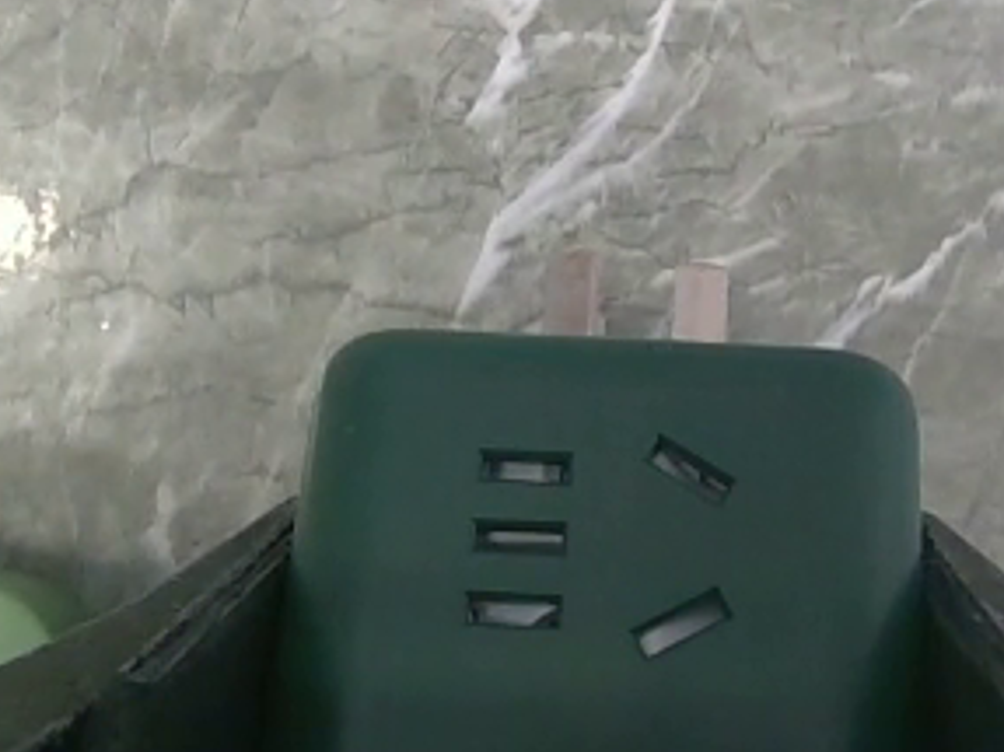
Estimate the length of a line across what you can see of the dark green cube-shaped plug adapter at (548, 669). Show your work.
Physical span ≈ 5.5 cm
Edges: (279, 655), (918, 689)
Span in the image = sqrt((918 - 279)^2 + (689 - 655)^2) = 640 px
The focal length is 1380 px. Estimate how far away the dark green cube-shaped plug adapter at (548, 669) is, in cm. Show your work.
Depth = focal length * physical span / span in the image = 1380 * 5.5 / 640 = 11.9 cm
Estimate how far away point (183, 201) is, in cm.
16.5
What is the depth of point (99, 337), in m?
0.162
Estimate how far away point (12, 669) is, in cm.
9.6
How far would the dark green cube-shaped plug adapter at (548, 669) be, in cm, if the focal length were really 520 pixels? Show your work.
Depth = focal length * physical span / span in the image = 520 * 5.5 / 640 = 4.5 cm
